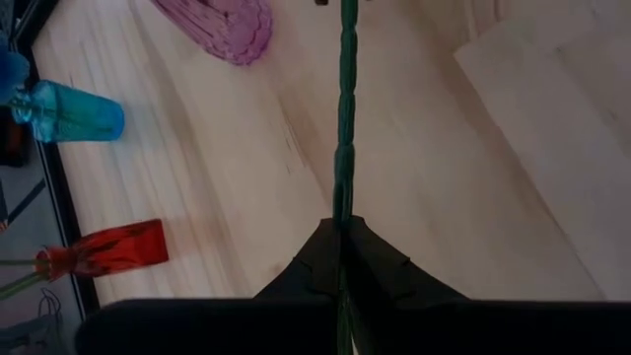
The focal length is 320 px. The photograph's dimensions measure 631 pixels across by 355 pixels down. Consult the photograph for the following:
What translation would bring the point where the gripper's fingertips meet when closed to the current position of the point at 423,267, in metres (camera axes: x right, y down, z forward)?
(0.068, 0.045, 0.125)

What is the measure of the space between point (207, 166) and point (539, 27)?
12.02 inches

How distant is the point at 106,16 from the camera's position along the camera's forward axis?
0.431 metres

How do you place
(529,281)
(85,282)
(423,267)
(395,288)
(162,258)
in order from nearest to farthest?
1. (395,288)
2. (529,281)
3. (423,267)
4. (162,258)
5. (85,282)

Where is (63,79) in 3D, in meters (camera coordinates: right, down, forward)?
(-0.393, -0.156, 0.488)

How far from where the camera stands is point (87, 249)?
0.321 metres

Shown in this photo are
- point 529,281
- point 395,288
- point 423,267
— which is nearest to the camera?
point 395,288

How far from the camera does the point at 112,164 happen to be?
427 mm

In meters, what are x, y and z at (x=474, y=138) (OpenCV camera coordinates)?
(0.108, -0.029, 0.218)

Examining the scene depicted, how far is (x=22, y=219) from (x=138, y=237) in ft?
1.100

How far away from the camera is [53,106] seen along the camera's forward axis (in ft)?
1.158

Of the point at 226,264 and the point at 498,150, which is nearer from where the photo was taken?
the point at 498,150

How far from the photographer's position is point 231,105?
0.324 meters

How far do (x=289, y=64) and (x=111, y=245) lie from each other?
26.3 cm

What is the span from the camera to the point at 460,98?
22.2 centimetres

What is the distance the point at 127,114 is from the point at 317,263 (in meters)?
0.431

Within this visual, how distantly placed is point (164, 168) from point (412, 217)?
0.290m

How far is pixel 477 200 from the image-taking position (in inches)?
8.53

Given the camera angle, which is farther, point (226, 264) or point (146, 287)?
point (146, 287)

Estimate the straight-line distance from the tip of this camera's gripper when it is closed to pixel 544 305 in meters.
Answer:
0.076

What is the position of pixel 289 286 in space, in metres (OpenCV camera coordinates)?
(-0.006, 0.021, 0.062)

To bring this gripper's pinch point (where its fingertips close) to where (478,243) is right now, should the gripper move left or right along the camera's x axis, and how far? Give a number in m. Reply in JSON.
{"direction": "right", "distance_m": 0.100}

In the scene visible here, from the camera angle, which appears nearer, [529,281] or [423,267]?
[529,281]

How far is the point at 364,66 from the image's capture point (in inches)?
10.05

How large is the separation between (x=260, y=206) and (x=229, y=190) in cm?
4.3

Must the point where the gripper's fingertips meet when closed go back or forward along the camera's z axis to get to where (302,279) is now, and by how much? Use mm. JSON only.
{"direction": "back", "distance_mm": 44}

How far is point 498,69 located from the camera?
210mm
